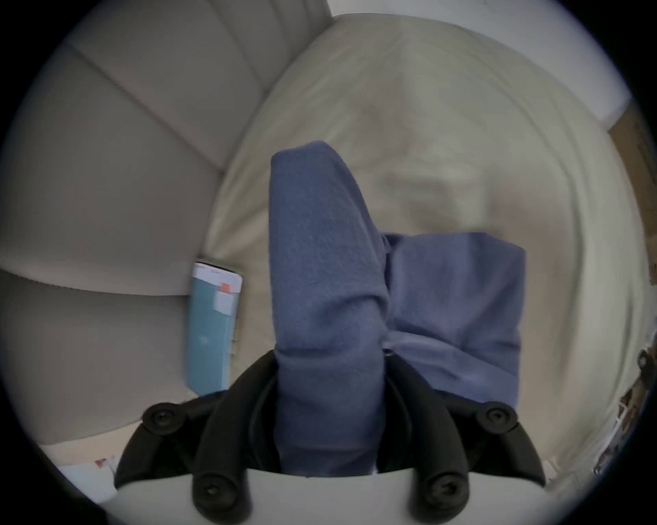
between the point at (417, 393) and the point at (227, 381) which is further from camera Of the point at (417, 393) and the point at (227, 381), the camera is farther from the point at (227, 381).
Where along the depth axis is the point at (407, 184), counting from the camera, in inches? In camera coordinates, the point at (407, 184) has a depth of 6.3 in.
How far away does the point at (397, 312) sit from the point where this was shot, in inches? Seen from the camera, the point at (397, 312) lies at a depth of 6.3 in.
Is the point at (437, 357) less than 3.4 in away from where the picture was taken? No.
Can you estimate how far the point at (407, 184) is from the point at (437, 357), in inches? The distance of the point at (437, 357) from the point at (407, 184) is about 6.4 in.
